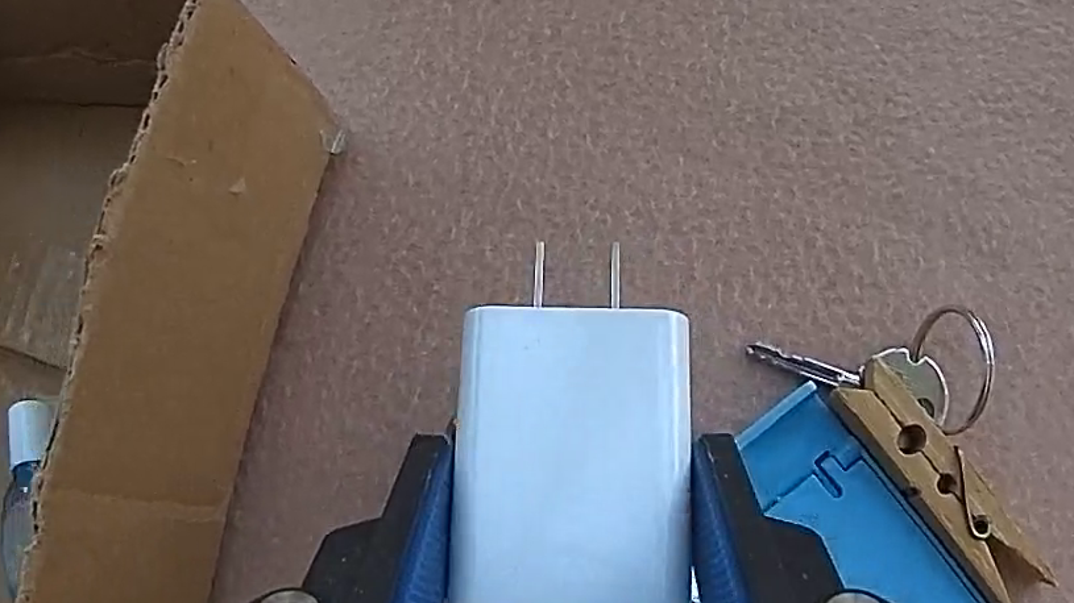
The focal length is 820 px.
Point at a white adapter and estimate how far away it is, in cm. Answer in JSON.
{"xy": [568, 500], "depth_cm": 10.9}
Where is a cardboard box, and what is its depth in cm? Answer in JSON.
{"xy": [56, 186], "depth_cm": 20.4}
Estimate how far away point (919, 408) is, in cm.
13.9
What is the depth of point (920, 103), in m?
0.17
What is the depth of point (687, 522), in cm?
10.9
